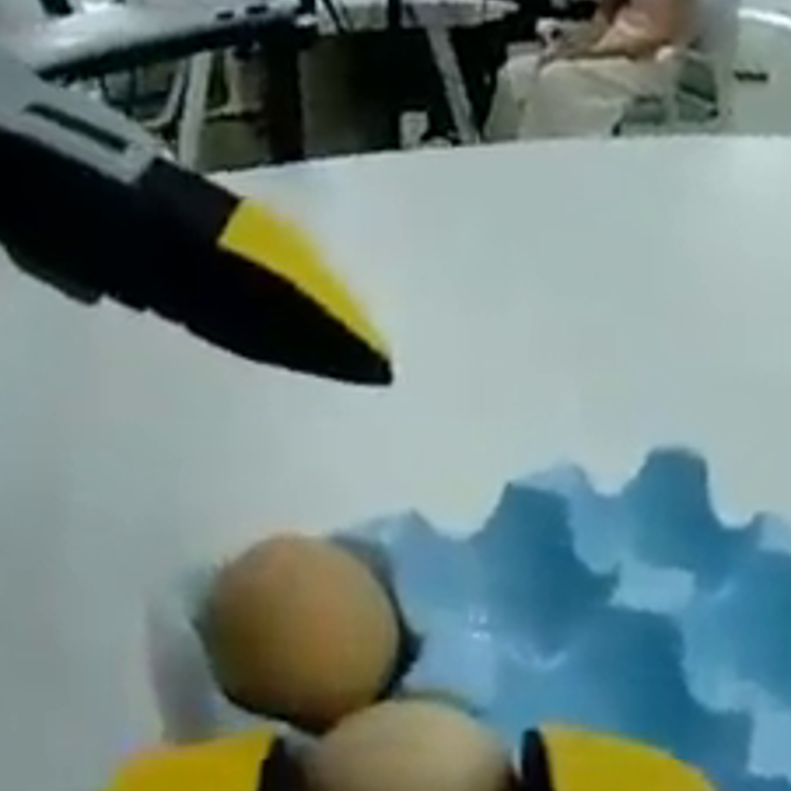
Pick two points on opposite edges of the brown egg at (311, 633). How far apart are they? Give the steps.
True size ≈ 3.9 cm
Endpoints: (208, 599), (394, 661)
Size in pixels = √((394 − 208)² + (661 − 599)²) = 196 px
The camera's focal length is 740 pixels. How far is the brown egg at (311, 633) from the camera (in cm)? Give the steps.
Depth = focal length × true size / size in pixels = 740 × 3.9 / 196 = 14.7 cm
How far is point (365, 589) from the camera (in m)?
0.146
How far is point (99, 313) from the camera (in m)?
0.345
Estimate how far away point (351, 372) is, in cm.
16.2
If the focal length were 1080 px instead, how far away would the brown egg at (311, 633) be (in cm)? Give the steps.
Depth = focal length × true size / size in pixels = 1080 × 3.9 / 196 = 21.5 cm
